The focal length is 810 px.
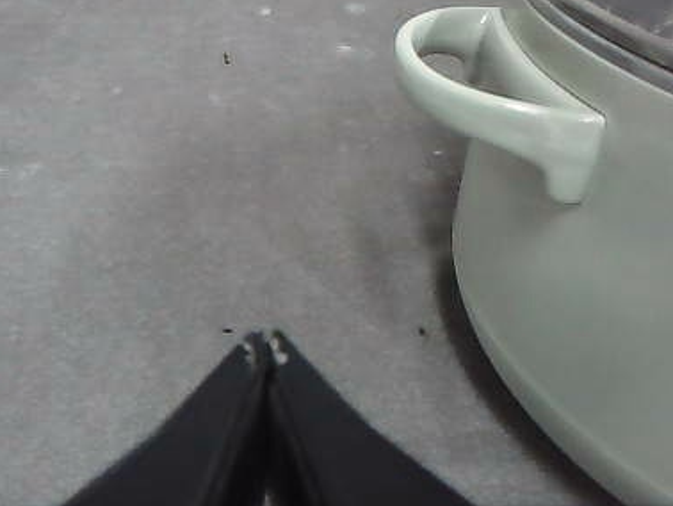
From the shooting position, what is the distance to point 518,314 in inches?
9.55

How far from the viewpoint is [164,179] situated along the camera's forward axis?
385 millimetres

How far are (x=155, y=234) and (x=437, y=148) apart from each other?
0.154m

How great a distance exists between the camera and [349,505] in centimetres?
8.2

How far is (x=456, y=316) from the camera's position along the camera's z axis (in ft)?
1.047

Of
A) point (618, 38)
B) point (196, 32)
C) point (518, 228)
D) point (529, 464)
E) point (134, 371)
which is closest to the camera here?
point (618, 38)

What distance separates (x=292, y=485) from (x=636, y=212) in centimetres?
12.7

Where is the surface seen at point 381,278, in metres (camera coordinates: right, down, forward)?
(0.018, 0.010, 0.335)

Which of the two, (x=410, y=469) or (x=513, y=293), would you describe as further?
(x=513, y=293)

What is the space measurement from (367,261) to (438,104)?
0.478 feet

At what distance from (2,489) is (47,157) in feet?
0.650

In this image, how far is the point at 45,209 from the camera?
14.25 inches

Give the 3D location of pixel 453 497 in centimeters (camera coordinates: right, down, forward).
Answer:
(1.2, 2.5, 8.5)

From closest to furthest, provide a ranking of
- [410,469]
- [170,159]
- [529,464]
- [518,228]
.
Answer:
[410,469]
[518,228]
[529,464]
[170,159]

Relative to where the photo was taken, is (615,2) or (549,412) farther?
(615,2)

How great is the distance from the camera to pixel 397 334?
31.0cm

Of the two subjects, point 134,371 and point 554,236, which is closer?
point 554,236

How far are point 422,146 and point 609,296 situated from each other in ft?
0.726

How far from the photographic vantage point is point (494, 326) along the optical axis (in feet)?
0.846

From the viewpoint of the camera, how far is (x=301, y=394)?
10.8 centimetres

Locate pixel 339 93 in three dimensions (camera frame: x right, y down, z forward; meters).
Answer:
(0.002, -0.092, 0.465)

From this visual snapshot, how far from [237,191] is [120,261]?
7.1 centimetres

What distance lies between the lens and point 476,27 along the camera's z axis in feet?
0.804
